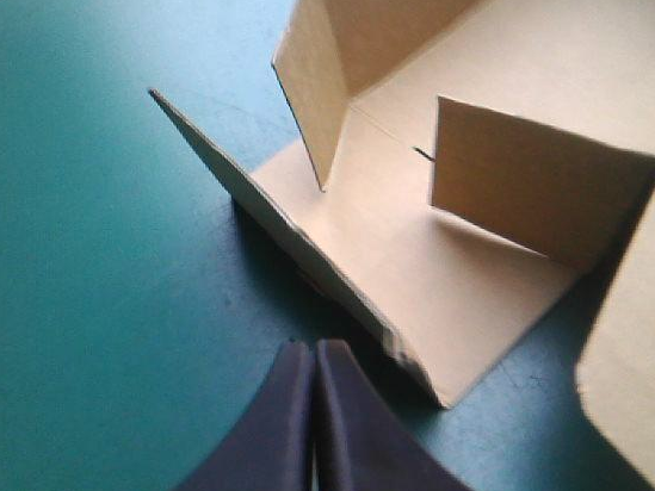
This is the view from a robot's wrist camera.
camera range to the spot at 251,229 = 355 mm.
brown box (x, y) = 432,272
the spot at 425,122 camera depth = 382 mm.
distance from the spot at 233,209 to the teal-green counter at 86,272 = 95 mm.
